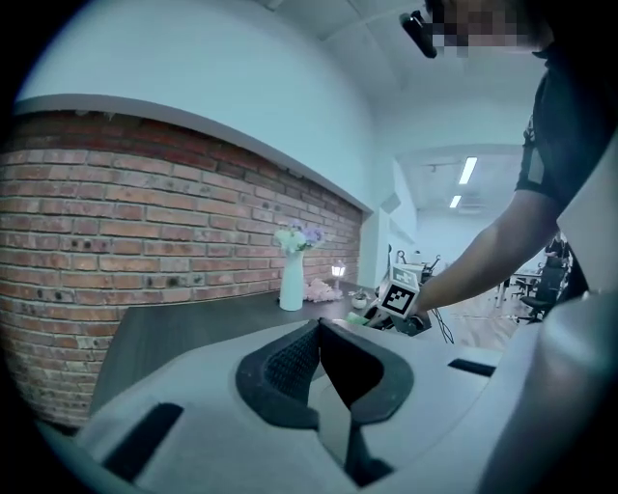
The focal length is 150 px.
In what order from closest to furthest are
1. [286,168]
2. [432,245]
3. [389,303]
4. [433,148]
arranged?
[389,303] < [286,168] < [433,148] < [432,245]

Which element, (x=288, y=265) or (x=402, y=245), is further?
(x=402, y=245)

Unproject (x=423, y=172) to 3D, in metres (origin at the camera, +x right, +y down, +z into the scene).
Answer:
(2.559, -1.732, 2.666)

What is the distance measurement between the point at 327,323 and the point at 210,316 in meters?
0.49

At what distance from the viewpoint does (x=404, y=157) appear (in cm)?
137.6

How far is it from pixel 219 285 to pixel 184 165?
1.647 feet

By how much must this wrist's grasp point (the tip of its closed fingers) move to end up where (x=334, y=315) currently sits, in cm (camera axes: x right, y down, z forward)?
(7.6, 20.8, 40.9)

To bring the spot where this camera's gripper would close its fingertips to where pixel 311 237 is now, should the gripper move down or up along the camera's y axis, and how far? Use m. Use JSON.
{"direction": "up", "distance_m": 0.089}

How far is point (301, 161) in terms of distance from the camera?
67.2 cm

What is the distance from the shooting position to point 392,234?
268.3 cm

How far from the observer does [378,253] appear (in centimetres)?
140.9

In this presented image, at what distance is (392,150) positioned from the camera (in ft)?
4.31

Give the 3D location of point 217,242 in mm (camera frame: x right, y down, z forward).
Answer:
(-387, -18, 537)

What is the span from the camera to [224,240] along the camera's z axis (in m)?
0.56

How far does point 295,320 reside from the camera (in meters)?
0.47

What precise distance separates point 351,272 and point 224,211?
1.22m

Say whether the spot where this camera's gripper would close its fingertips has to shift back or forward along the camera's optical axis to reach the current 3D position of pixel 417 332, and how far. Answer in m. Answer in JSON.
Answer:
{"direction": "forward", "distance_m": 0.155}

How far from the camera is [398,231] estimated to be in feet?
8.68

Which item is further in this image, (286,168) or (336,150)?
(336,150)

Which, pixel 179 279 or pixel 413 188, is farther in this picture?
pixel 413 188

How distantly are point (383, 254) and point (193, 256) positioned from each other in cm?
164.6

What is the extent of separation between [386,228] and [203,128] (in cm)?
174.9

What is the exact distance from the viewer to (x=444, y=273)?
0.843ft

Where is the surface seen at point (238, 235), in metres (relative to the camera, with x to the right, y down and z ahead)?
(-0.327, -0.050, 0.602)

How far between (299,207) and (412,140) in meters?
1.53

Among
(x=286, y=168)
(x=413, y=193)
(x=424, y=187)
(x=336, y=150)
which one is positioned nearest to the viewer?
(x=286, y=168)

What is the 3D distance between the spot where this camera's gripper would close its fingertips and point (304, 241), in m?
0.42
